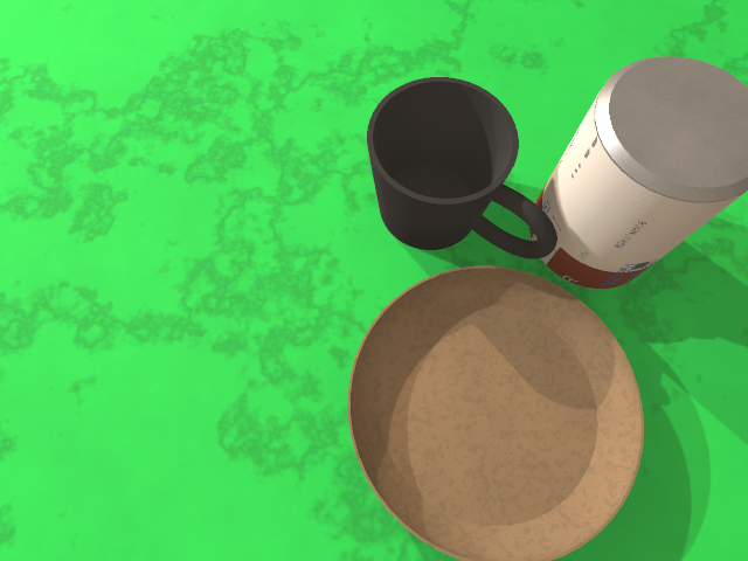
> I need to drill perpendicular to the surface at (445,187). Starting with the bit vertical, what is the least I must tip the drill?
0 degrees
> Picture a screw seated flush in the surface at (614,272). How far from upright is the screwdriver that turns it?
90 degrees
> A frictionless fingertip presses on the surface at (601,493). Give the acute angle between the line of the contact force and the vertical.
43 degrees
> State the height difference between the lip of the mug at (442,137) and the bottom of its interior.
0.067 m
